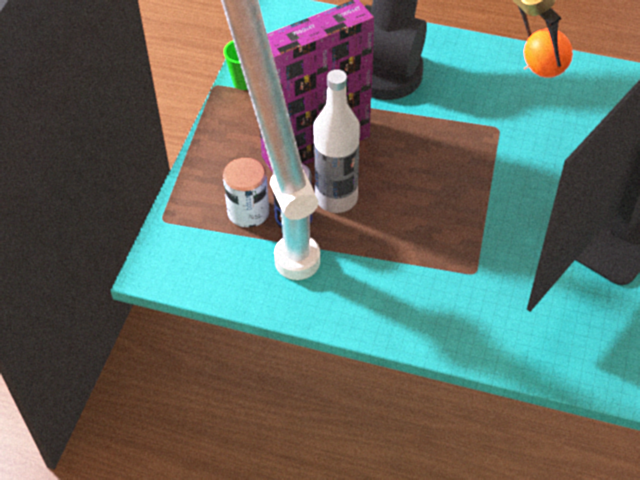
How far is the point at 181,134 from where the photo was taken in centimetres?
323.3

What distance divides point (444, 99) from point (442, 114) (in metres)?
0.040

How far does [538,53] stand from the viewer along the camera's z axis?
165.9cm

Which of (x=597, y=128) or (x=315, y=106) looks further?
(x=315, y=106)

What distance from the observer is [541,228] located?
1.913 meters

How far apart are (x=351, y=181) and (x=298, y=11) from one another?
0.540 metres

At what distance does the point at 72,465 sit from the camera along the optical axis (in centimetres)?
259.8

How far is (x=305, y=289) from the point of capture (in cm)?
184.1

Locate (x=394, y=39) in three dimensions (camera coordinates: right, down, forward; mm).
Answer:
(138, -372, 2012)

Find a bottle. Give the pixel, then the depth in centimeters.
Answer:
[336, 149], 180.2 centimeters

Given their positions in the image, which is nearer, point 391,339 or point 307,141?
point 391,339

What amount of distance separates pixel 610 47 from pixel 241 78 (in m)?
1.741

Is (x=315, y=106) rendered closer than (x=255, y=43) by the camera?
No

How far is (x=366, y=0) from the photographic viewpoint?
3.580 meters

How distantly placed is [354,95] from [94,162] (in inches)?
29.26

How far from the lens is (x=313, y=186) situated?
1975 mm

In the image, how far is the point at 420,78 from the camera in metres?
2.108

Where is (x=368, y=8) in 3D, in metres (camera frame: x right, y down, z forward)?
(0.091, -0.437, 2.047)
